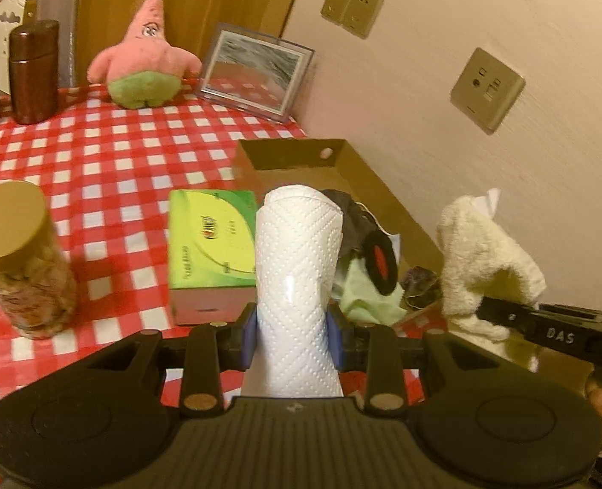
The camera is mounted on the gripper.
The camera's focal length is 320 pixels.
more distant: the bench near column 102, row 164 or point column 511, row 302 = the bench near column 102, row 164
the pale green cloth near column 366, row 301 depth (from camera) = 0.379 m
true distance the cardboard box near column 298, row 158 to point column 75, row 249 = 0.387 m
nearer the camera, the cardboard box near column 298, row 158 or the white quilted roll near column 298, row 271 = the white quilted roll
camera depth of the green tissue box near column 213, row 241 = 0.298 m
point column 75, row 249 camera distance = 0.323 m
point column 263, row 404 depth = 0.060 m
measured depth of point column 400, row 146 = 0.473 m
